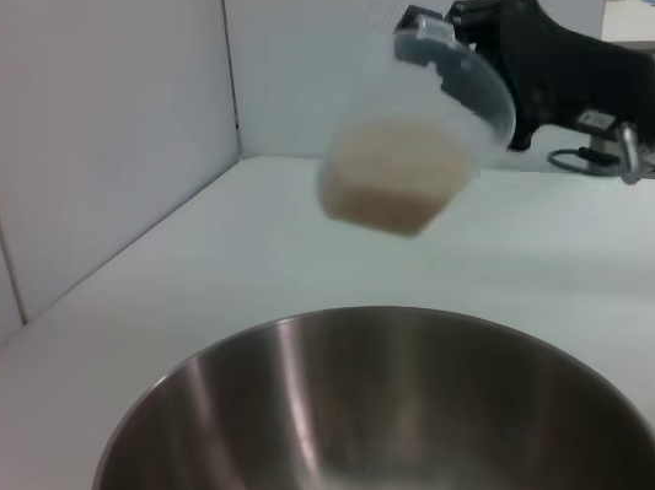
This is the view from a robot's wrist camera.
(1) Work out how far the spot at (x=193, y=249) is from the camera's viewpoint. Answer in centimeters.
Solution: 68.4 cm
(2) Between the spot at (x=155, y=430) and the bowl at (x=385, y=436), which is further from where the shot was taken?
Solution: the bowl at (x=385, y=436)
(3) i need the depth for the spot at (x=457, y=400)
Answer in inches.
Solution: 15.5 in
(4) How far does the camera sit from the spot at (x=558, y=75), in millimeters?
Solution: 417 mm
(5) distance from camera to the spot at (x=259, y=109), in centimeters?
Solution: 88.7 cm
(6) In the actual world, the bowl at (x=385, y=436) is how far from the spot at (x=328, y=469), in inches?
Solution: 1.4 in
